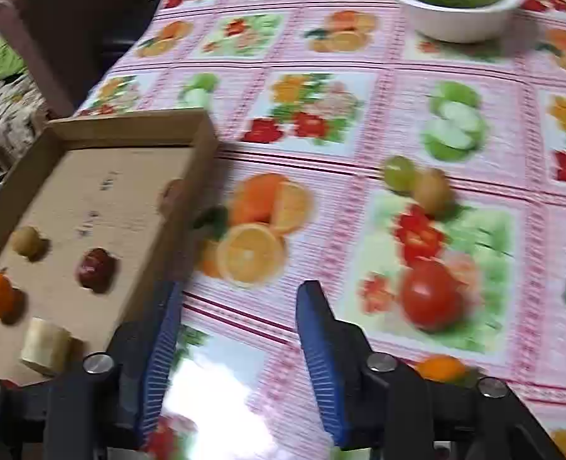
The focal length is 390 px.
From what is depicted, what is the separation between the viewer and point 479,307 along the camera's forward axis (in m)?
0.19

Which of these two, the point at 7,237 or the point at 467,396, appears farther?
the point at 7,237

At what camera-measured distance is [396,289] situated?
0.679ft

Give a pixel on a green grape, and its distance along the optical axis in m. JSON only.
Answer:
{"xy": [399, 173], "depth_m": 0.233}

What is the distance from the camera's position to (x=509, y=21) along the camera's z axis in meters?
0.31

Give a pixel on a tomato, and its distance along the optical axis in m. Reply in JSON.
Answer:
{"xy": [431, 291], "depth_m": 0.175}

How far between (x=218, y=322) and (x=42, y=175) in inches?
10.37

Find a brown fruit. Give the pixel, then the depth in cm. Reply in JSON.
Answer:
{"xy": [431, 190], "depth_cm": 21.4}

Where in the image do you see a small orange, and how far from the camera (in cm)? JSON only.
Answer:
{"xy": [439, 367], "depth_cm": 15.0}

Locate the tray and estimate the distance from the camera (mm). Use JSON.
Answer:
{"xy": [136, 129], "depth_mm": 315}

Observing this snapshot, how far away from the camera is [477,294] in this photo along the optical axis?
19.1 cm

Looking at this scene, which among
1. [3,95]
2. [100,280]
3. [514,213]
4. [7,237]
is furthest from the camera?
[3,95]

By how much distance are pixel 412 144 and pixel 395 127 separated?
0.02 metres

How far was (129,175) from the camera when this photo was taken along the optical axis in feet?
1.02

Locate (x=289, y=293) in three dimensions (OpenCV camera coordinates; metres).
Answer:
(0.004, 0.037, 0.223)

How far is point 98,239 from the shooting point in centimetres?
27.4

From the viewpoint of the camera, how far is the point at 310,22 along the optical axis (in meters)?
0.39

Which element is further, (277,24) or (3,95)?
(3,95)

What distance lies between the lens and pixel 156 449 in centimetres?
18.0

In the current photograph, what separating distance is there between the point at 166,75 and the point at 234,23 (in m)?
0.11

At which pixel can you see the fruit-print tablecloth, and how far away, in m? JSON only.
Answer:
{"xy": [350, 60], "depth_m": 0.331}

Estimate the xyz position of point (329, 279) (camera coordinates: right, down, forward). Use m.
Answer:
(0.027, 0.028, 0.221)

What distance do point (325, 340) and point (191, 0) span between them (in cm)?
53.8
